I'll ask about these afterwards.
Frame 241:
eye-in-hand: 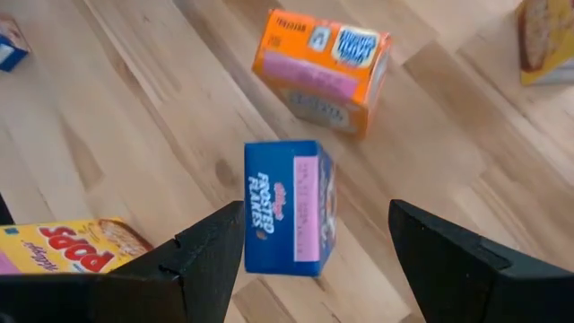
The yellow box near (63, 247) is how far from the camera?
23.1 cm
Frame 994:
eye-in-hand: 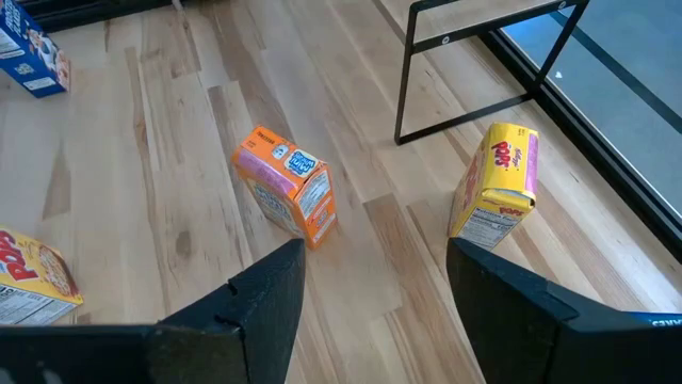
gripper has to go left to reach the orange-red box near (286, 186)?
yes
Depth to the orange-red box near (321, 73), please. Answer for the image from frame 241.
15.8 cm
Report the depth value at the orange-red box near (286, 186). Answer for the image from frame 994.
26.7 cm
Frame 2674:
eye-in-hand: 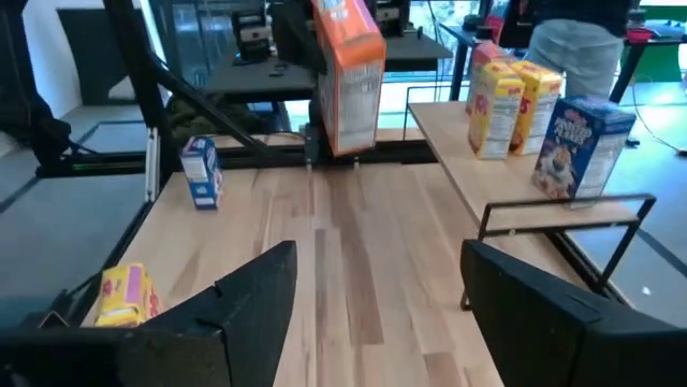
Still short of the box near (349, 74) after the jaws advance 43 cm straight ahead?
no
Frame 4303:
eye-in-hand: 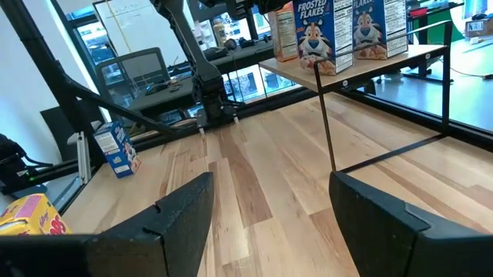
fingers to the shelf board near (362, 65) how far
33.3 cm
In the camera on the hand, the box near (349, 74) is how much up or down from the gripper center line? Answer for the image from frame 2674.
4.7 cm up
